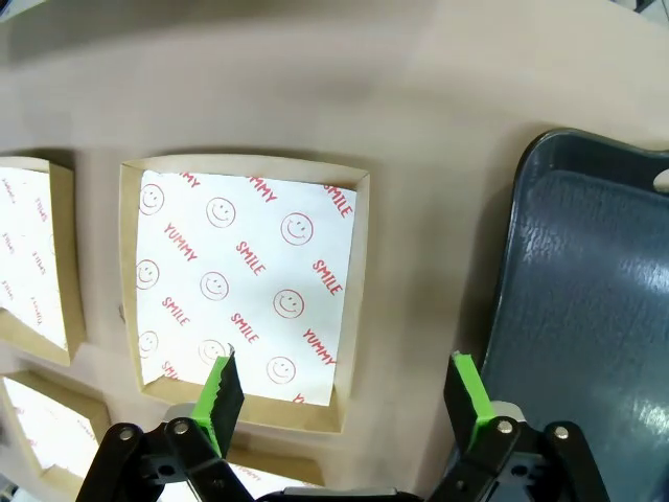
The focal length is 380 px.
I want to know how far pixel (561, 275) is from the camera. 19.0 centimetres.
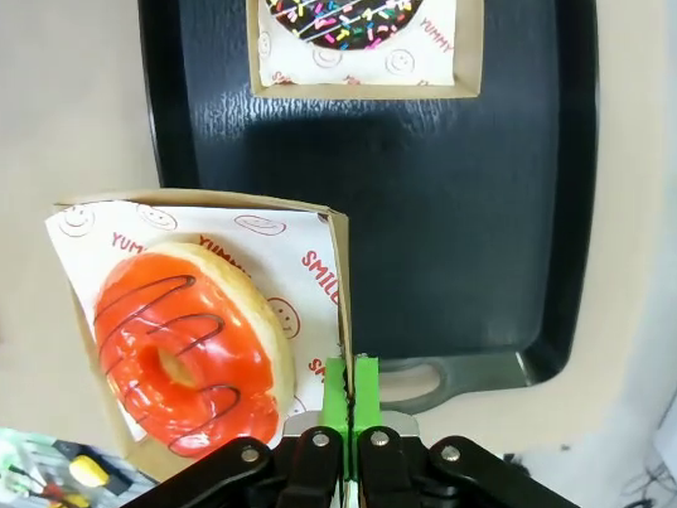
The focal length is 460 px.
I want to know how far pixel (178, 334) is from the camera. 14.2 centimetres.
